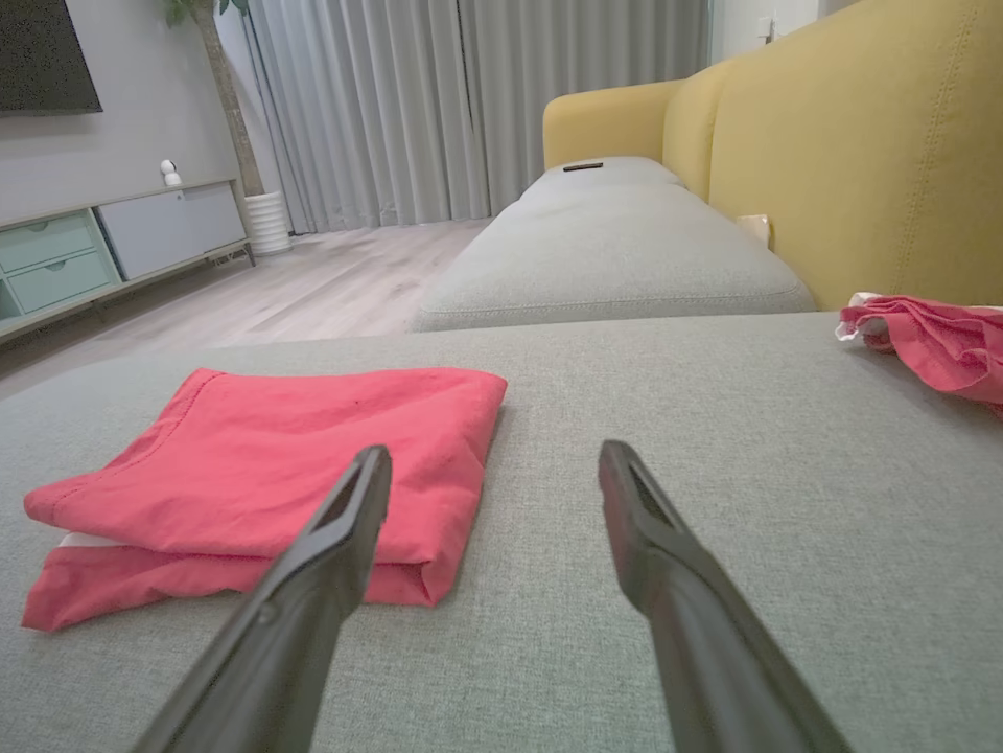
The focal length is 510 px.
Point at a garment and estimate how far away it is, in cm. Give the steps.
Position in the image: (182, 519)
Edges: (25, 506), (481, 476)
Size in pixels = sqrt((481 - 25)^2 + (506 - 476)^2) = 457 px
Physical size ≈ 21.2 cm
Distance = focal length * physical size / size in pixels = 510 * 21.2 / 457 = 23.7 cm
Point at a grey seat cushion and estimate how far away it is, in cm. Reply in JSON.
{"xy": [930, 537], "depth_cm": 21.0}
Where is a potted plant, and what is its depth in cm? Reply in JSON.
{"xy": [265, 221], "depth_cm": 326.2}
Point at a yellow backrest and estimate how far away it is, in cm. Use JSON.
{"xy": [930, 132], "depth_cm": 48.3}
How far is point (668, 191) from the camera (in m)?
1.264
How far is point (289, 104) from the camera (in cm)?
365.2
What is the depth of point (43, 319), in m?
1.904
